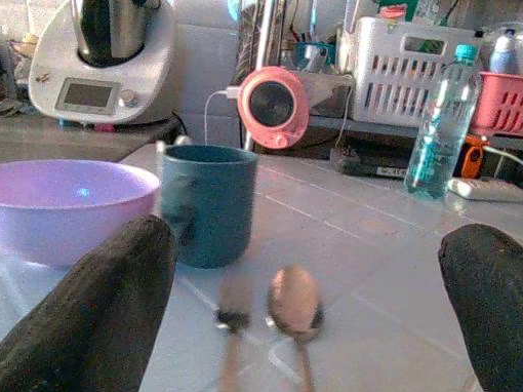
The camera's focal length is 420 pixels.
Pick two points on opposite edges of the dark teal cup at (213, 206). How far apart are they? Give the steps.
Physical size ≈ 7.3 cm
Edges: (162, 204), (253, 209)
Size in the image = sqrt((253 - 162)^2 + (209 - 204)^2) = 91 px
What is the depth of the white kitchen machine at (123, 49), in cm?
86.2
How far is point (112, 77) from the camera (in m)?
0.844
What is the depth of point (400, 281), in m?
0.366
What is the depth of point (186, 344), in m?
0.246
